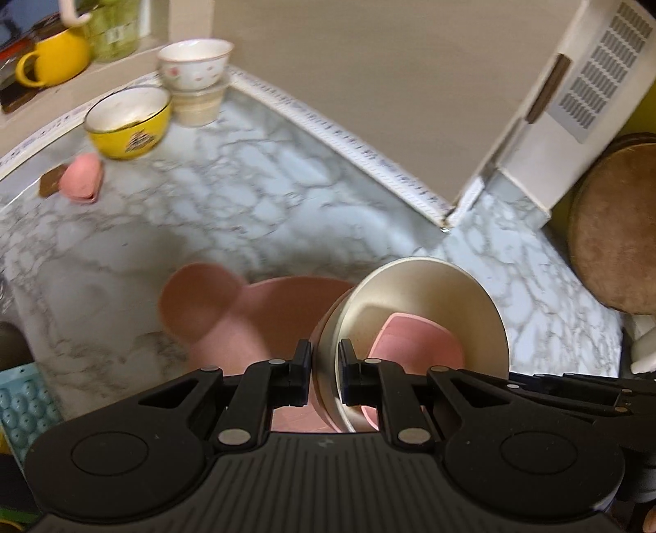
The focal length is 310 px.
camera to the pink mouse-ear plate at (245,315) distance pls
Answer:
23.8 centimetres
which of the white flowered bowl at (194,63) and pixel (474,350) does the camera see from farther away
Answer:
the white flowered bowl at (194,63)
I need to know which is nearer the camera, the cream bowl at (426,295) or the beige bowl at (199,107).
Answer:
the cream bowl
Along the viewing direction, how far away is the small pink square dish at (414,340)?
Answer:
18.0 centimetres
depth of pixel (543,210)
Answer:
44.2 centimetres
